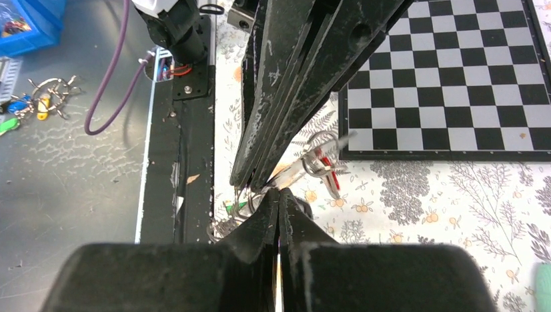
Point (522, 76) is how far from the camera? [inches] 16.8 in
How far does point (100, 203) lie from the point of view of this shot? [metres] 0.501 m
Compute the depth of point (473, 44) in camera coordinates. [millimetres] 460 mm
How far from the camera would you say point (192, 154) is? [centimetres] 50.3 cm
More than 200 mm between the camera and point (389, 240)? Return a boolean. true
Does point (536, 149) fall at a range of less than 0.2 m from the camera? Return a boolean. false
